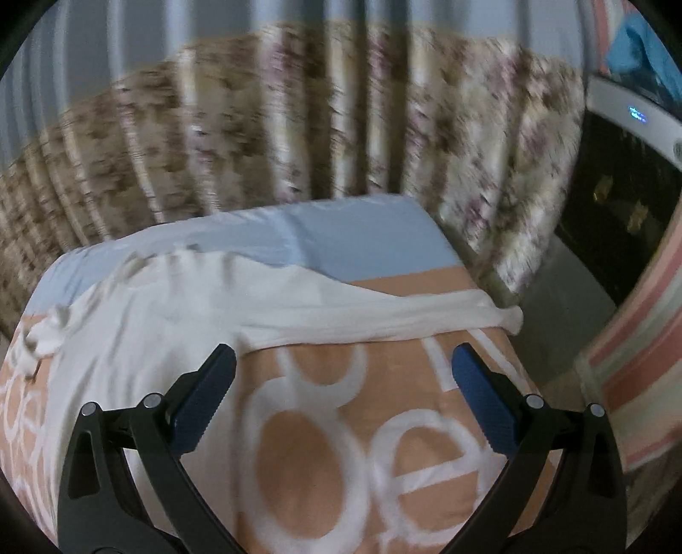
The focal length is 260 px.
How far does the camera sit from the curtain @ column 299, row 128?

21.4 inches

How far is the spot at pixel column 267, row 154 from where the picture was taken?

25.2 inches

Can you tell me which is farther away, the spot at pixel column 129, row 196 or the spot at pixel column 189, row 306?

the spot at pixel column 129, row 196

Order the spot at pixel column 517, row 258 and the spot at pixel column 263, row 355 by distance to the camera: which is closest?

the spot at pixel column 263, row 355

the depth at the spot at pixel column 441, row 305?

12.0 inches

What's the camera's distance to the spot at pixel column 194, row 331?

11.4 inches

